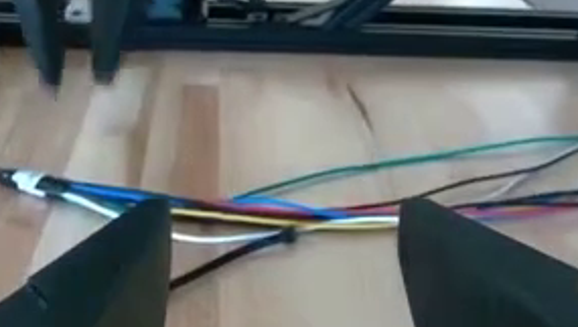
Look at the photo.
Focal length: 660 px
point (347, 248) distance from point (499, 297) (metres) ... 0.25
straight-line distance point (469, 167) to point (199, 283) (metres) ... 0.19
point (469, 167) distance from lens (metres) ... 0.40
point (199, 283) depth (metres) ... 0.30
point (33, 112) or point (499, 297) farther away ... point (33, 112)
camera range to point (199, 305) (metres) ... 0.29
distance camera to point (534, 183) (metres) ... 0.39
